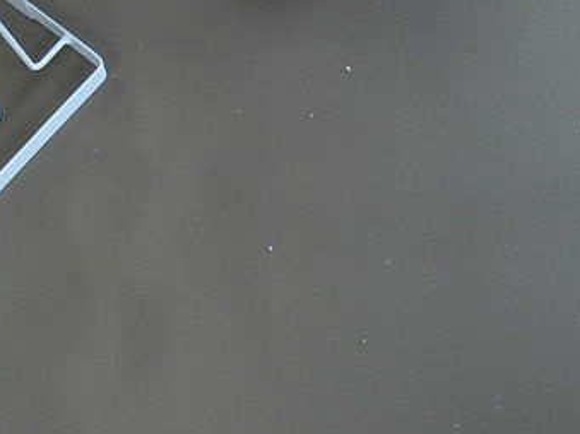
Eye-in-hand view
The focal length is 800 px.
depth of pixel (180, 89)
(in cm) 43.1cm.
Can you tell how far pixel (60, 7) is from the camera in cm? 43.8cm.
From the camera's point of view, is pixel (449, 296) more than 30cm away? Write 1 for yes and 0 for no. 1
